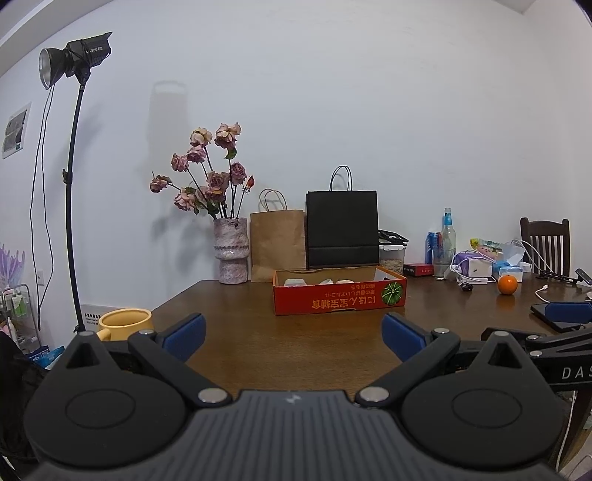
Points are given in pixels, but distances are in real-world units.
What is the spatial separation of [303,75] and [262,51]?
0.760ft

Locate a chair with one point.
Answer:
(544,241)

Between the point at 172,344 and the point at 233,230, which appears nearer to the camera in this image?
the point at 172,344

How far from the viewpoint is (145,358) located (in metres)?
0.073

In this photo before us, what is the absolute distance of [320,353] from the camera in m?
0.434

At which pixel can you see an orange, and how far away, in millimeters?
(507, 285), 616 millimeters

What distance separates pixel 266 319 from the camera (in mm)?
606

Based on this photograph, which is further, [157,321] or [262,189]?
[262,189]

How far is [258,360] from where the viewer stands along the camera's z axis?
1.357ft

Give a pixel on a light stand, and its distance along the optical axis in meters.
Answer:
(68, 177), 0.728 meters

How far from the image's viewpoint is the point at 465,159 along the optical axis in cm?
102.6

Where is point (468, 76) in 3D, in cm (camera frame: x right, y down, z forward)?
(88.0, -86.2, 98.7)

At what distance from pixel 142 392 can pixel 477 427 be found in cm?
7.8

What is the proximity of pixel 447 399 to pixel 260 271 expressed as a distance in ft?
3.235

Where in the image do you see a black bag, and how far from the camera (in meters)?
[342, 229], 0.963 meters

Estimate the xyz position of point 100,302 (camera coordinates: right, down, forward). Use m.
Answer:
(-0.978, 0.282, 1.123)

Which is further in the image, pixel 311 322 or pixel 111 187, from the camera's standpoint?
pixel 111 187

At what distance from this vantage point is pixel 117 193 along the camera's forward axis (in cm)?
107.7

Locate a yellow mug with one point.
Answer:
(125, 325)

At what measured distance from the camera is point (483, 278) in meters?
0.771

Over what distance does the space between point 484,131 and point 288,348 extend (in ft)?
4.257

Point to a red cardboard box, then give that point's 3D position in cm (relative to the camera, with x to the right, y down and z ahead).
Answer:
(340, 298), at (10.6, 11.9, 63.3)

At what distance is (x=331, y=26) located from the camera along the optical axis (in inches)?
38.88
